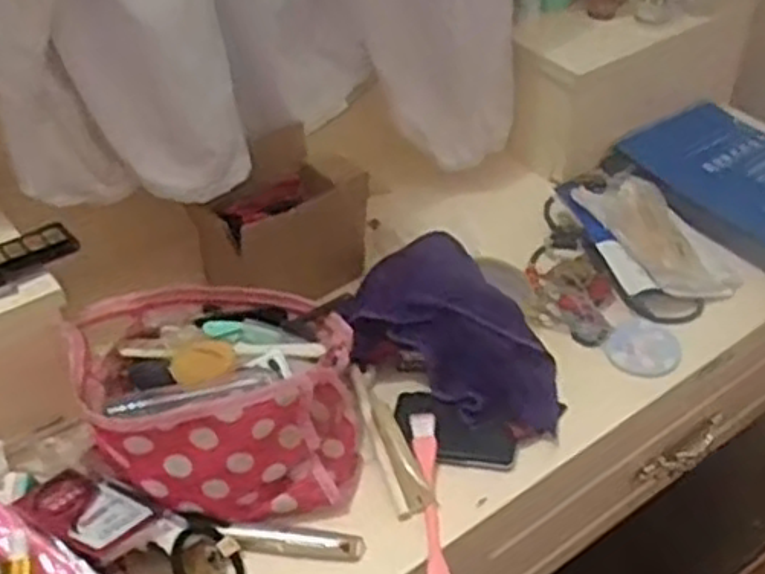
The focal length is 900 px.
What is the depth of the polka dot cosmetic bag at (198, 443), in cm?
63.1
